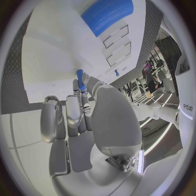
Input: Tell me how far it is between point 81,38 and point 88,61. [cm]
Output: 5.5 centimetres
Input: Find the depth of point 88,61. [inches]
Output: 4.9 inches
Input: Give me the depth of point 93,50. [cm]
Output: 10.1 centimetres
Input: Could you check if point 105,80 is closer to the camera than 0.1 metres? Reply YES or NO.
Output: NO
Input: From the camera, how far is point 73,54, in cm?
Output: 9.2 centimetres
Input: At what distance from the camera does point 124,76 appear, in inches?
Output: 13.4 inches
